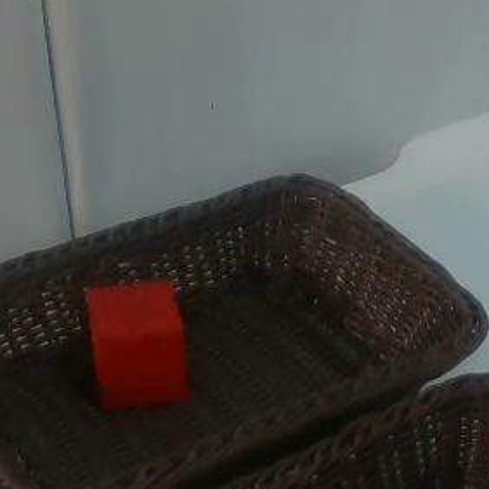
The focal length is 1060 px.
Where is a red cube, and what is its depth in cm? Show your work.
Location: (136, 316)
Opposite edges: (132, 285), (144, 402)
Span in the image = sqrt((144 - 132)^2 + (402 - 285)^2) = 118 px
True span ≈ 6.6 cm
Distance from the camera = focal length * true span / span in the image = 1060 * 6.6 / 118 = 59.3 cm
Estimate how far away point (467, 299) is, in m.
0.595
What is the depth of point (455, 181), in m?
0.804
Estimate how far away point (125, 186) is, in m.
0.727
